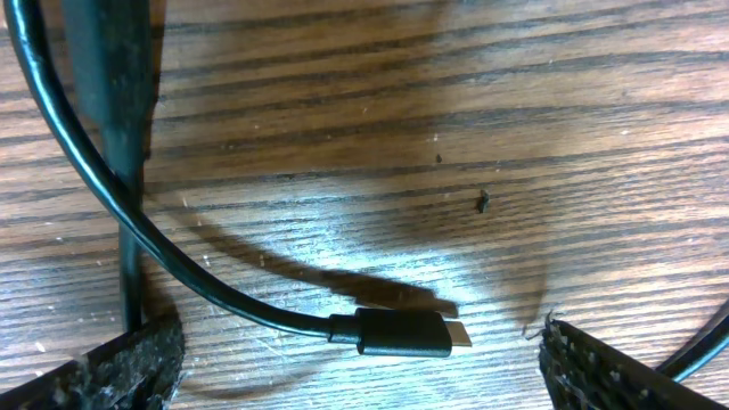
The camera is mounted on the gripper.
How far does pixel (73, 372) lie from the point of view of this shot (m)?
approx. 0.064 m
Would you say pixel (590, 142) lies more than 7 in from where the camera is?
no
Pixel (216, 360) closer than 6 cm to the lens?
no
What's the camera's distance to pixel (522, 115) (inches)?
approx. 3.0 in
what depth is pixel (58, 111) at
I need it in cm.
approx. 6.6 cm
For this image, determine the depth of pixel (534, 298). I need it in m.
approx. 0.098 m
